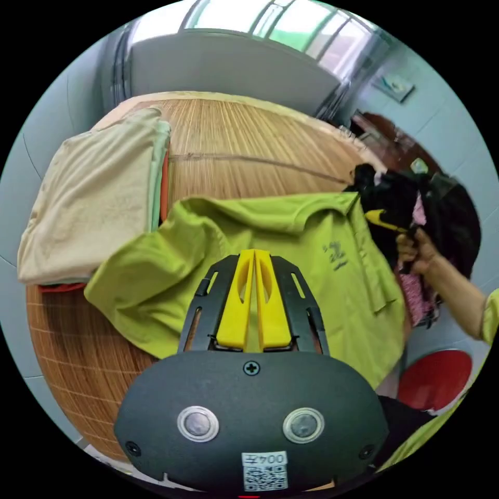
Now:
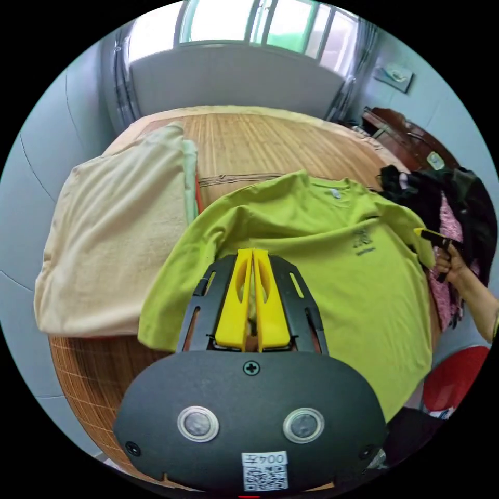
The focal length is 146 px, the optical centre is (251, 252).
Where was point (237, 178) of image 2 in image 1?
[203, 156]
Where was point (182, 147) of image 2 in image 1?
[156, 127]
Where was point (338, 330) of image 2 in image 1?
hidden
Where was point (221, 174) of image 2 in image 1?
[190, 153]
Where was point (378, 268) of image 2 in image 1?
[333, 250]
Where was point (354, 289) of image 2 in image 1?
[302, 263]
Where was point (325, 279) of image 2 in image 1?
[270, 249]
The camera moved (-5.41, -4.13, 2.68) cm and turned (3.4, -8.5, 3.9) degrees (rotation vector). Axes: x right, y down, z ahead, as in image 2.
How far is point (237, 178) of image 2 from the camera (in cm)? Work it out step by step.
Match in image 1: (203, 156)
Lens distortion: too large to triangulate
Depth ≈ 31.1 cm
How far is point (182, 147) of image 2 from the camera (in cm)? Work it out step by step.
Match in image 1: (156, 127)
Lens distortion: too large to triangulate
Depth ≈ 20.1 cm
